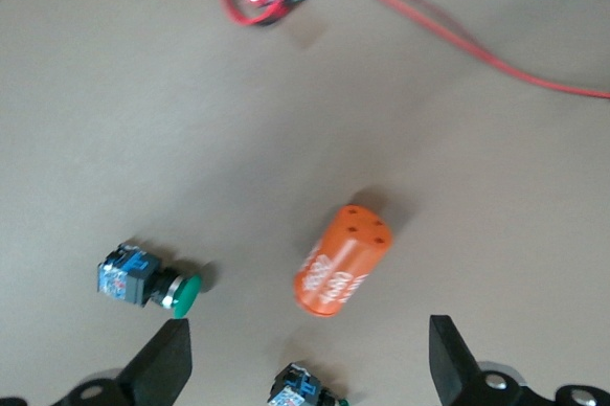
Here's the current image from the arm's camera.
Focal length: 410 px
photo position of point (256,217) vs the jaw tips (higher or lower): Higher.
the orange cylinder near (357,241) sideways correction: 23 millimeters to the right.
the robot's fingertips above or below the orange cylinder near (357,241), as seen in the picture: Below.
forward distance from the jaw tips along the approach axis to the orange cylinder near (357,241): 113 millimeters.
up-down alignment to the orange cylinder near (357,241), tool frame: 6 millimeters up.
